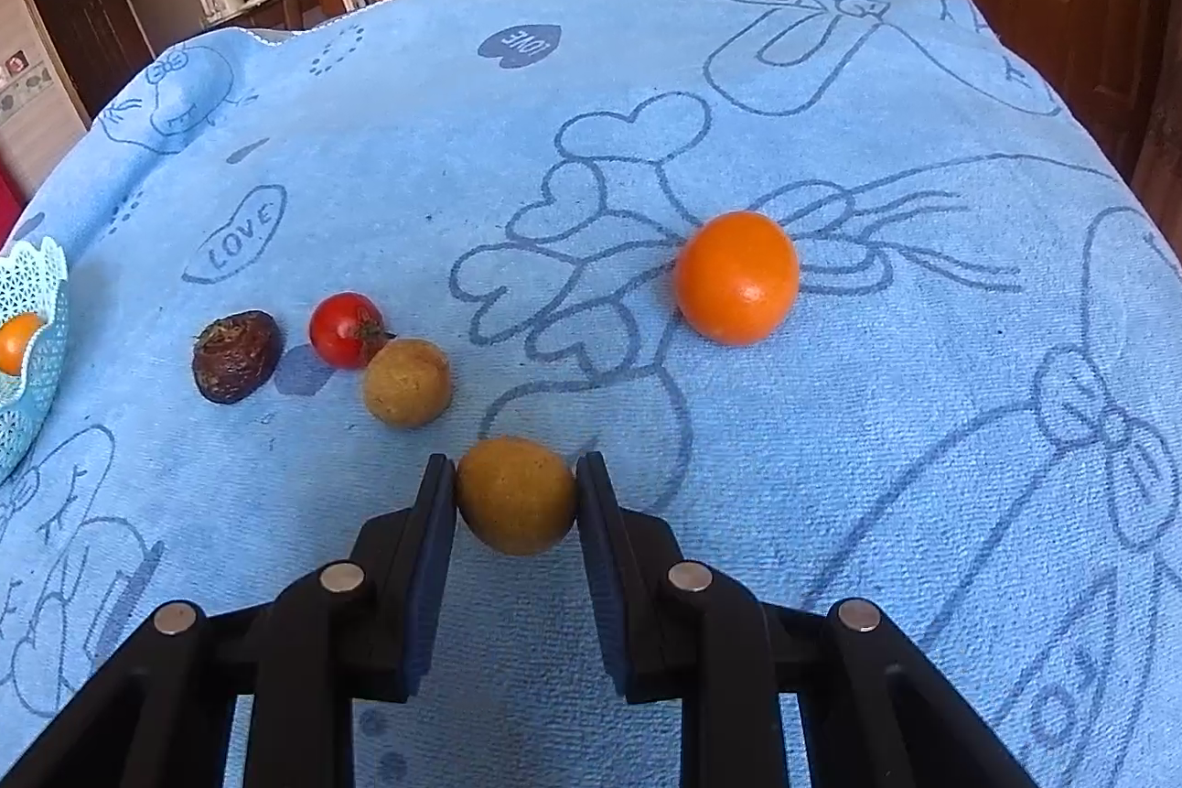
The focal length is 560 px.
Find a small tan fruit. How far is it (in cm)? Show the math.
Position in the image: (512, 489)
Edges: (516, 437), (516, 555)
Apparent span = 555 - 437 = 118 px
Real span ≈ 2.6 cm
Distance from the camera = focal length * real span / apparent span = 560 * 2.6 / 118 = 12.3 cm
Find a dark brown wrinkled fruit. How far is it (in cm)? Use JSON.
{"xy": [238, 352], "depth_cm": 19.4}
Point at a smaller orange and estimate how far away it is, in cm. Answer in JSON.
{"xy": [736, 278], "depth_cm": 14.7}
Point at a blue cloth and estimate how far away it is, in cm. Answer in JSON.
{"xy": [990, 426], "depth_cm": 11.6}
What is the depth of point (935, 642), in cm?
8.7
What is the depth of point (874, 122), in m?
0.21
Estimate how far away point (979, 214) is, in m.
0.17
